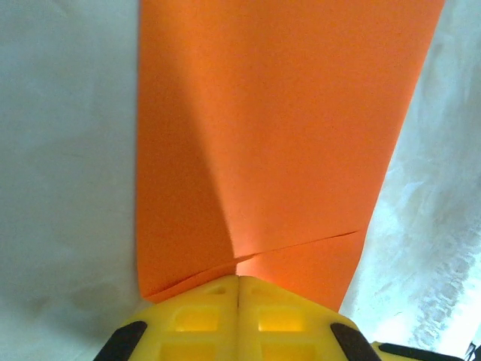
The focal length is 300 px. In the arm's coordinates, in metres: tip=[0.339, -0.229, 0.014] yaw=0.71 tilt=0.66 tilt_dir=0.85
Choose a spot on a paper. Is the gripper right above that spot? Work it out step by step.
Paper: pixel (285, 128)
Going straight down, the gripper lands at: (235, 288)
Gap right in the picture ~ 0.018 m
Gap up in the picture ~ 0.050 m
Picture right, in the arm's axes = (cos(yaw), sin(yaw)) = (cos(0.71), sin(0.71)) = (0.758, 0.652)
Picture up, in the arm's axes = (-sin(yaw), cos(yaw)) = (-0.652, 0.758)
Move = gap right * picture right + gap up * picture up = 0.018 * (0.758, 0.652) + 0.050 * (-0.652, 0.758) = (-0.019, 0.050) m
Target = tip + move = (0.339, -0.229) + (-0.019, 0.050) = (0.320, -0.179) m
Distance to move = sqrt((-0.019)**2 + 0.050**2) = 0.053 m
Lined up (within 0.02 m)? 0.053 >= 0.02, so no
